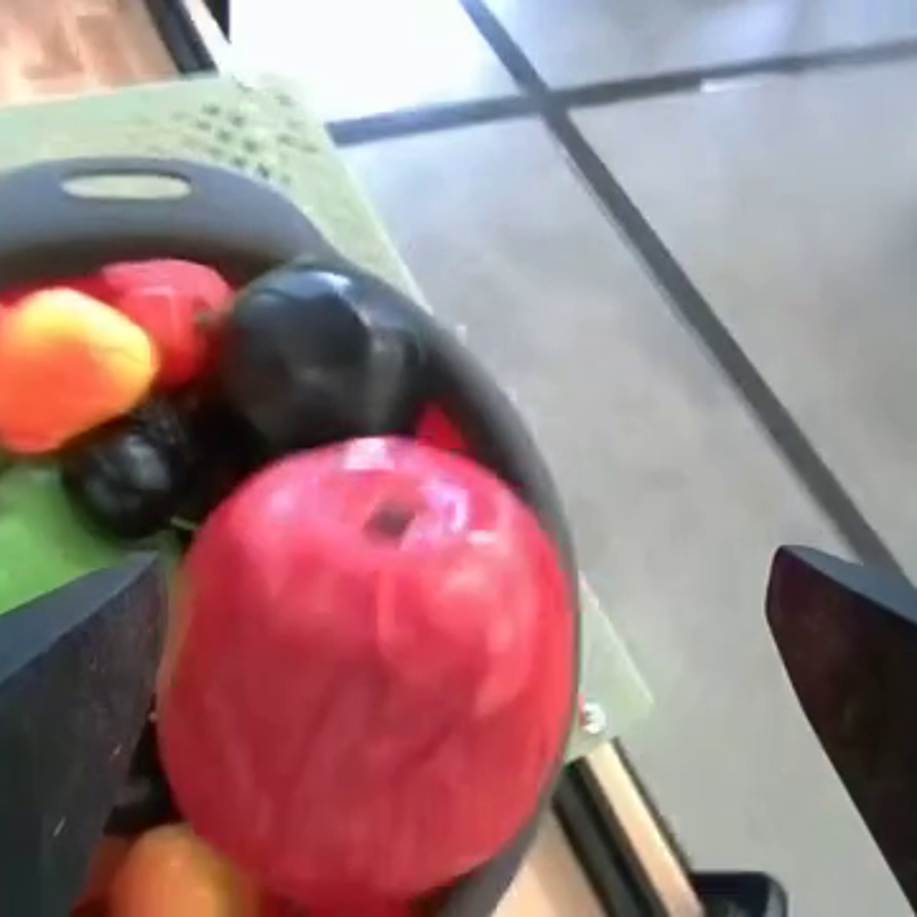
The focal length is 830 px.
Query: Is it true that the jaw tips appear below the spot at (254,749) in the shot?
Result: no
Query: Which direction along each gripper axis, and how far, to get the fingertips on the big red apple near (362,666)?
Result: 18 millimetres left, 24 millimetres down, 18 millimetres forward
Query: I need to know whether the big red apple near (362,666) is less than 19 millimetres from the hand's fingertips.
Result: no
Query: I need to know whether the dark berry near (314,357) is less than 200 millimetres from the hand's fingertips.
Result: yes
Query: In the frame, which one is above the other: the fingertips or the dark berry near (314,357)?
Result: the dark berry near (314,357)
